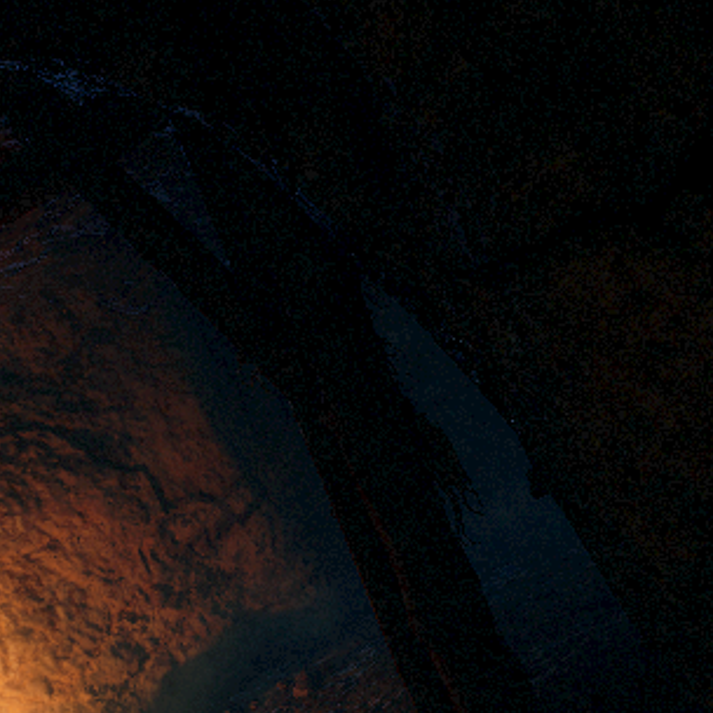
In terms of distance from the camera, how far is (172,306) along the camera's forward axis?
25.1ft

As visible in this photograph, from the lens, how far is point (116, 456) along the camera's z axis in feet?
25.2

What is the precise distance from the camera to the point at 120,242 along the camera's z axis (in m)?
6.70

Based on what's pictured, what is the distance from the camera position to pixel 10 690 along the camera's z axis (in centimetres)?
668

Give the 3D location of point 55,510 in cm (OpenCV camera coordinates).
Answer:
(-300, 155, 732)

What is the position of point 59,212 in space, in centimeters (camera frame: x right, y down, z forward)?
(-215, -97, 578)

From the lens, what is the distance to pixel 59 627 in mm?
7083

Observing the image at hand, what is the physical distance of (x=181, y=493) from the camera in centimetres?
799

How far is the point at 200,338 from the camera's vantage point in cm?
814

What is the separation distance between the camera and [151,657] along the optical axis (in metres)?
7.46

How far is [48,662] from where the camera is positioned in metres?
6.93

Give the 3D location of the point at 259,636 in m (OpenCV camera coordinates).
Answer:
(-1.15, 3.27, 8.28)
